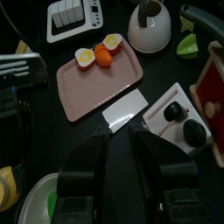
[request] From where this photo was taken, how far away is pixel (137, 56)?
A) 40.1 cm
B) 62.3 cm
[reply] A
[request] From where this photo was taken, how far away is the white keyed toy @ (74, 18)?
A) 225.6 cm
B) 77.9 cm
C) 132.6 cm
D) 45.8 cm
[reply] D
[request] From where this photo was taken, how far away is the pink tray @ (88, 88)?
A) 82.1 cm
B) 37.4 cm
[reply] B
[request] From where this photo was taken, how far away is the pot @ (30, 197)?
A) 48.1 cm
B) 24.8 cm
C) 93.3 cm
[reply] B
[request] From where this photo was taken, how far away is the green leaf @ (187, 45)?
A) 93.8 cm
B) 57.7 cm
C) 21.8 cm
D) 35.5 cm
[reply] D
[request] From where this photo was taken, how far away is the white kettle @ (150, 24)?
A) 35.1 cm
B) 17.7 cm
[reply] A
